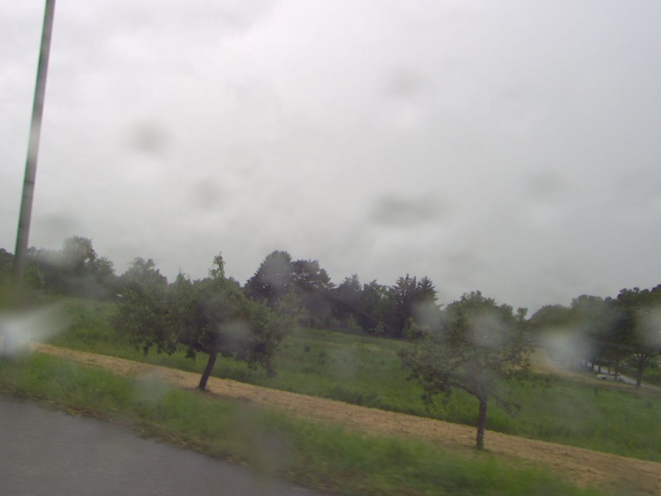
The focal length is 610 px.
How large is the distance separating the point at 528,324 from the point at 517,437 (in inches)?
400

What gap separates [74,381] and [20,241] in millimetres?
1773

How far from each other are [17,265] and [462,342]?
13220 millimetres

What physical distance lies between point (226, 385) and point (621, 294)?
207ft

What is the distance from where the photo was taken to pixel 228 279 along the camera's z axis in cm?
2263

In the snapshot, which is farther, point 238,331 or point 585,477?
point 238,331

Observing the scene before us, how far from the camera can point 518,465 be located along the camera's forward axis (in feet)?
51.0

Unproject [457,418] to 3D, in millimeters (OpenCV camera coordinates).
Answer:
(5910, 7704, 28256)

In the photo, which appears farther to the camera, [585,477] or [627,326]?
[627,326]

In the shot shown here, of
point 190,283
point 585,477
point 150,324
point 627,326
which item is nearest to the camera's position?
point 585,477

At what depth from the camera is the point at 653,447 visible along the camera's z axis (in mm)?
27141

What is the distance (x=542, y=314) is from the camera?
54.7 feet

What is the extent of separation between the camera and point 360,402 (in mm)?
30343

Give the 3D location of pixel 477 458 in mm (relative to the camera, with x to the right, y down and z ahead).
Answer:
(3735, 5177, 15277)

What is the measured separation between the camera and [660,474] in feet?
66.8

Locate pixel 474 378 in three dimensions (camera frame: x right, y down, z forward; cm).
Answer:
(397, 348, 1681)

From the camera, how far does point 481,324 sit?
18.0m

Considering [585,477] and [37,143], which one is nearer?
[37,143]

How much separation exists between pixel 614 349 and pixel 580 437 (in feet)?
174

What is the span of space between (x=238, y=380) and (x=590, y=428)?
716 inches

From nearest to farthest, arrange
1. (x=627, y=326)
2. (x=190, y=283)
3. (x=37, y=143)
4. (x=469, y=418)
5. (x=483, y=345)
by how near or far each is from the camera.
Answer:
(x=37, y=143)
(x=483, y=345)
(x=190, y=283)
(x=469, y=418)
(x=627, y=326)

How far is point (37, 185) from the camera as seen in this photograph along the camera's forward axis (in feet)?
23.7

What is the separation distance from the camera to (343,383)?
1393 inches
